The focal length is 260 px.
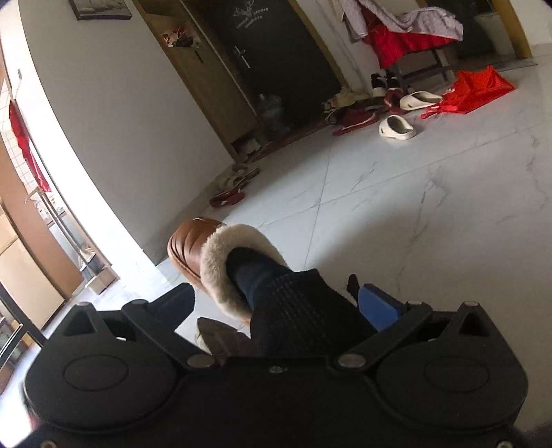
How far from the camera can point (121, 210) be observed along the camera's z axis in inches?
38.80

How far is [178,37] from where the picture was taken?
5.569 feet

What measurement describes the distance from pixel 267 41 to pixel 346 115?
172.7 cm

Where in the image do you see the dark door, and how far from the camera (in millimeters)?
(276, 52), 2194 millimeters

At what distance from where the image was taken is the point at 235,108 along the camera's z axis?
2139 millimetres

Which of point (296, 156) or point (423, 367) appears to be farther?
point (296, 156)

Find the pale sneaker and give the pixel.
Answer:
(221, 338)

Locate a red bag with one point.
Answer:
[475, 89]

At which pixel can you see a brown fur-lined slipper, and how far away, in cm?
(193, 241), 41.4 cm

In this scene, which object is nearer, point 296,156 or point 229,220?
point 229,220

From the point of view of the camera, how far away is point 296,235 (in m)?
0.606

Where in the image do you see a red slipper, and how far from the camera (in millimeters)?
(226, 199), 1217 millimeters

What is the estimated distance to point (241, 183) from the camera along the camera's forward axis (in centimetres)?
135.8

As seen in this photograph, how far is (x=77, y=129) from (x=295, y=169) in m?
1.039

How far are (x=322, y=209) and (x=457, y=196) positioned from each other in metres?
0.338

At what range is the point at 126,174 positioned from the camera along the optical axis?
105.0 centimetres

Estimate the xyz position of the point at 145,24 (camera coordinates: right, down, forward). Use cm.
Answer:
(-101.7, -156.2, 133.3)

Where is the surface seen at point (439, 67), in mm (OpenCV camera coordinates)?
(963, -944, 1089)

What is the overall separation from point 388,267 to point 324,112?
85.96 inches

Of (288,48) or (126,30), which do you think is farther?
(288,48)

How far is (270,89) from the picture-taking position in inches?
96.03

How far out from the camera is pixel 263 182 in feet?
3.974
